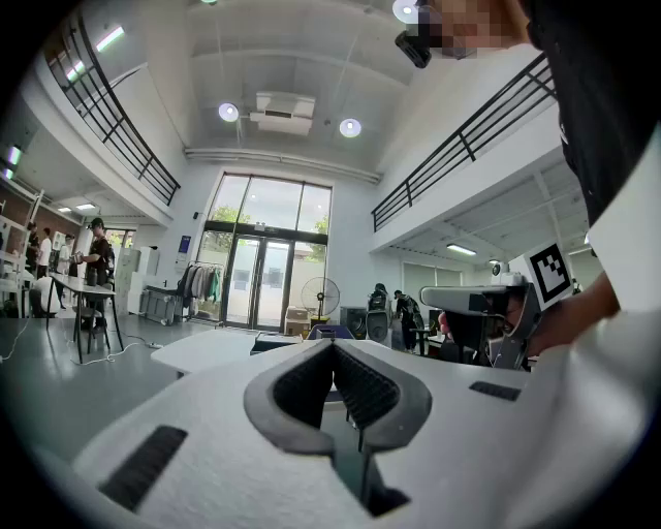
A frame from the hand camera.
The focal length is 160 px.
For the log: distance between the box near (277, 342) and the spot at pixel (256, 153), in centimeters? Looks like 514.7 centimeters.
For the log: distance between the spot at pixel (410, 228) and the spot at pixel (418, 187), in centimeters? Looks like 105.0 centimeters.
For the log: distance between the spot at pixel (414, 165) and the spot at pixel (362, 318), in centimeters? Looks like 396.4 centimeters.
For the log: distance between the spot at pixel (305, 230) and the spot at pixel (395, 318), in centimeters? Looks like 370.3 centimeters.
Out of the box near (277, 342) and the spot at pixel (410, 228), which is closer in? The box near (277, 342) is in front.
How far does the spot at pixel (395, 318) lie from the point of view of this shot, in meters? Somewhere near 4.162 meters.
